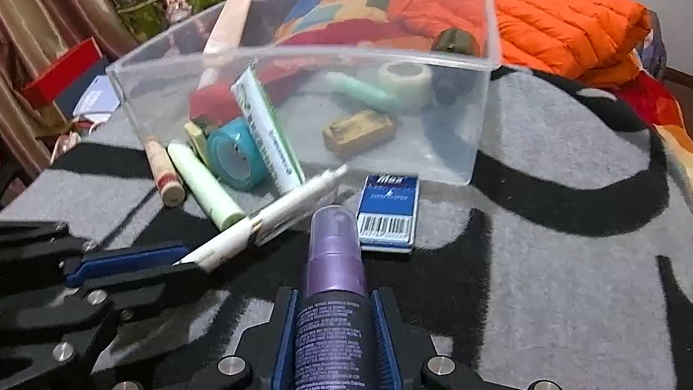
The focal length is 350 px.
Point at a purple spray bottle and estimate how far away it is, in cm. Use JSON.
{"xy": [336, 378], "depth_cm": 8.5}
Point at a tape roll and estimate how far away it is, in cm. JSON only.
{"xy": [235, 159], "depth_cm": 19.0}
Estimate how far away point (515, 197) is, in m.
0.17
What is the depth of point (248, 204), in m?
0.19
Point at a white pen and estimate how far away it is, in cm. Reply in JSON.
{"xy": [257, 228], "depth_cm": 15.5}
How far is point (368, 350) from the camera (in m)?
0.09
